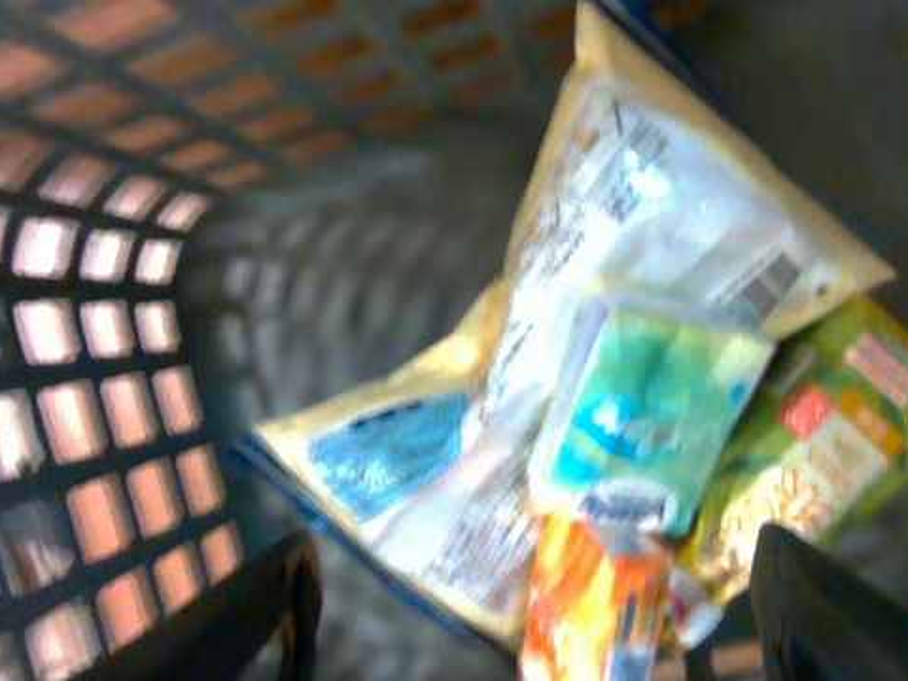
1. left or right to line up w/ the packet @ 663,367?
right
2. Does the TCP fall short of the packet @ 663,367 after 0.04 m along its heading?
yes
